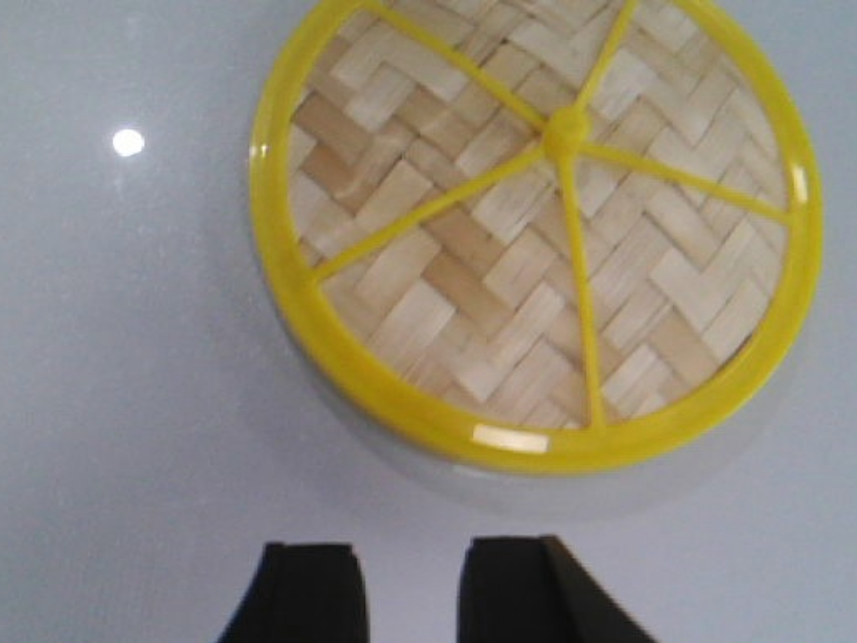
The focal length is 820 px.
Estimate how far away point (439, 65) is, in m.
0.302
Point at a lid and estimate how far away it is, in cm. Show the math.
Location: (537, 226)
Endpoints: (254, 237), (821, 237)
Apparent size = 821 − 254 = 567 px
Physical size ≈ 21.4 cm
Depth = focal length × physical size ÷ apparent size = 820 × 21.4 ÷ 567 = 30.9 cm
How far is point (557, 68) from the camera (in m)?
0.302
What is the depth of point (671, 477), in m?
0.305
